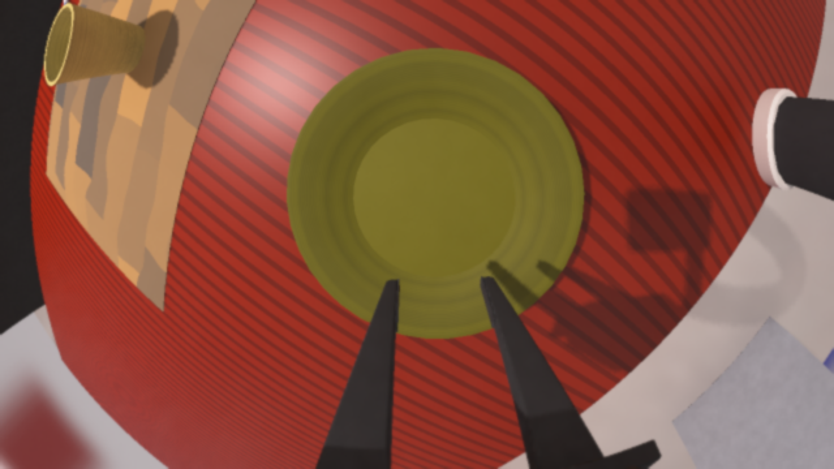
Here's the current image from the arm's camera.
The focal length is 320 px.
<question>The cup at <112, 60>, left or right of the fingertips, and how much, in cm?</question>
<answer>I'd say 26.1 cm left.</answer>
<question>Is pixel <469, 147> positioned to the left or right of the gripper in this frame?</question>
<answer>That's right.</answer>
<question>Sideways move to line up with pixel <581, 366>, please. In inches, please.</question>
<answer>5.2 in right to line up with pixel <581, 366>.</answer>
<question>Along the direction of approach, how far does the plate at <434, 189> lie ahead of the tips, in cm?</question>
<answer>Something like 7.5 cm.</answer>
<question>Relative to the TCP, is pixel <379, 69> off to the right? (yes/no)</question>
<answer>no</answer>
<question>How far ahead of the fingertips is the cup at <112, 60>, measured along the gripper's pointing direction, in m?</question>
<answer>I'd say 0.096 m.</answer>
